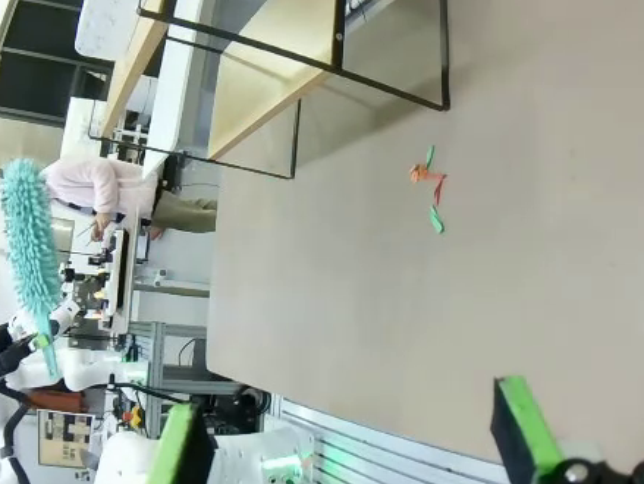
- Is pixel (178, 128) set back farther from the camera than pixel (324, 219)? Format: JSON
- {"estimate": true}
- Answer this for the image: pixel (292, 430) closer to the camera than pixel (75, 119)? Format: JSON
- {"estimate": true}
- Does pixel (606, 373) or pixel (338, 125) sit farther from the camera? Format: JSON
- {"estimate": "pixel (338, 125)"}
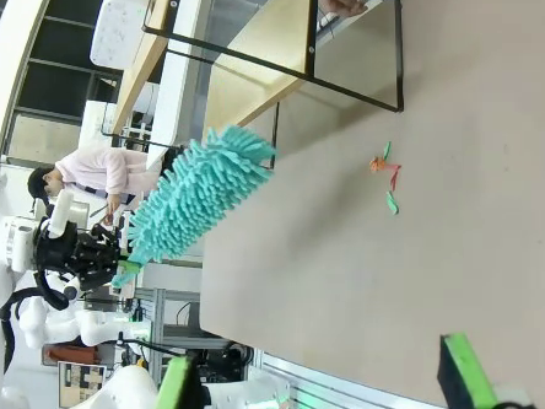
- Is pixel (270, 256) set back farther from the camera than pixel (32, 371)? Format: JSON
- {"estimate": false}
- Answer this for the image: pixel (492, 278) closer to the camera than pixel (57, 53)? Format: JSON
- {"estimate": true}
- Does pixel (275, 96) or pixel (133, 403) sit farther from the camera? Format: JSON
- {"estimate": "pixel (133, 403)"}
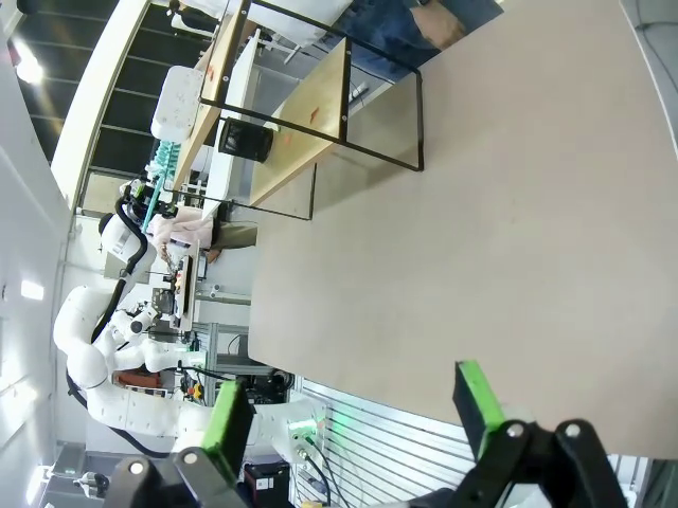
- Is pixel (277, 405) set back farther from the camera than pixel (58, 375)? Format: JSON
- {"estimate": false}
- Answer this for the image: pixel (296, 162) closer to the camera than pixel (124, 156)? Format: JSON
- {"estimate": true}
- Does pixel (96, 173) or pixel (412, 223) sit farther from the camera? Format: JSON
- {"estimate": "pixel (96, 173)"}
